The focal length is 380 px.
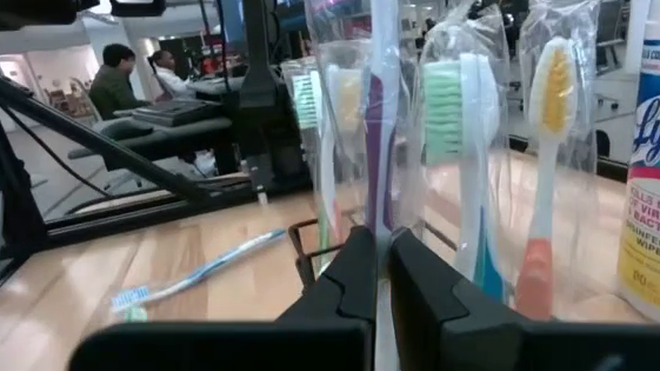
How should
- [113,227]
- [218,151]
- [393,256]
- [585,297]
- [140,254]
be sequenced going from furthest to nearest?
[218,151] → [113,227] → [140,254] → [585,297] → [393,256]

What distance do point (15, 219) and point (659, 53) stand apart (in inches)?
26.11

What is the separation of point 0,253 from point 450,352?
0.608 meters

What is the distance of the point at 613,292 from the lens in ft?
0.913

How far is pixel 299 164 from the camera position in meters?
0.584

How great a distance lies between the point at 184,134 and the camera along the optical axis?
2.955ft

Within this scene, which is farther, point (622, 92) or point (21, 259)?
point (622, 92)

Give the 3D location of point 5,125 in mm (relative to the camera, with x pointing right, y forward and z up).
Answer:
(-395, 474, 73)

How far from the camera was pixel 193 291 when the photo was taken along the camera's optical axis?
37.2 centimetres

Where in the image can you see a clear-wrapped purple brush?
(378, 105)

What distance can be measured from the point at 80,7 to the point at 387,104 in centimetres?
21.7

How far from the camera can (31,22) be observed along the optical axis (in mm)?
199

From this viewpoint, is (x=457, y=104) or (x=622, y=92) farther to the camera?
(x=622, y=92)

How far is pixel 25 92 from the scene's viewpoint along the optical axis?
46.2 cm

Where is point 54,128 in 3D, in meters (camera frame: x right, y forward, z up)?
(-0.340, 0.478, 0.070)

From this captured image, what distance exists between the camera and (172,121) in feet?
3.101

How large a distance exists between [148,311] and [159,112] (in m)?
0.820

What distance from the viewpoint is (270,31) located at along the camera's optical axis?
1.737 feet
